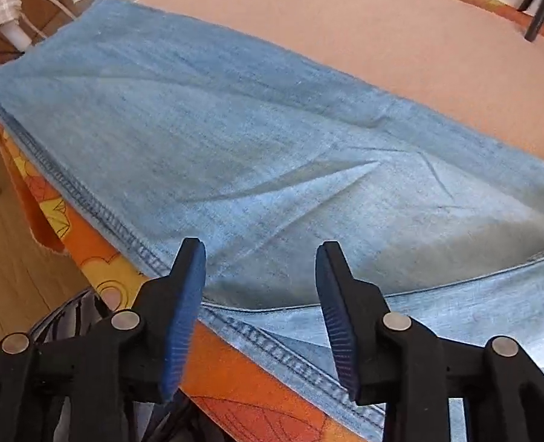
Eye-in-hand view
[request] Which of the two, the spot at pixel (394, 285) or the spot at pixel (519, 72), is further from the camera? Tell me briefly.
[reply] I'd go with the spot at pixel (519, 72).
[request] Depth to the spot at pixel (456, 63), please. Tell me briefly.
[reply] I'd estimate 33.5 centimetres.
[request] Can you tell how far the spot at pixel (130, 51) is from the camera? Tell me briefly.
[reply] Approximately 35.6 centimetres.
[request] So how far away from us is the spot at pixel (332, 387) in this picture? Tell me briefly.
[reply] Close to 17.6 centimetres.
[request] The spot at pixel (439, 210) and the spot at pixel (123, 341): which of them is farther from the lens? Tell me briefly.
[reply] Farther: the spot at pixel (439, 210)
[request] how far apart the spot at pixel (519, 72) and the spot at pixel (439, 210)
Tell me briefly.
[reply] Roughly 25.4 centimetres in a straight line.
